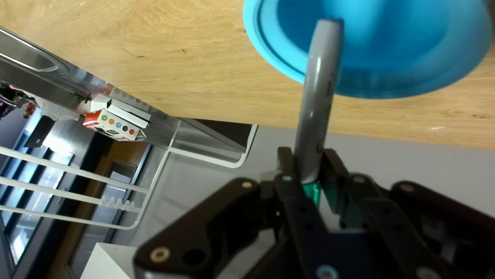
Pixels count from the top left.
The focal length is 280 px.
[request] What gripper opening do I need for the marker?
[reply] roughly 1.4 centimeters
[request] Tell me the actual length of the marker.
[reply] roughly 8.2 centimeters
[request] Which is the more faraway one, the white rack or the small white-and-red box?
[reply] the white rack
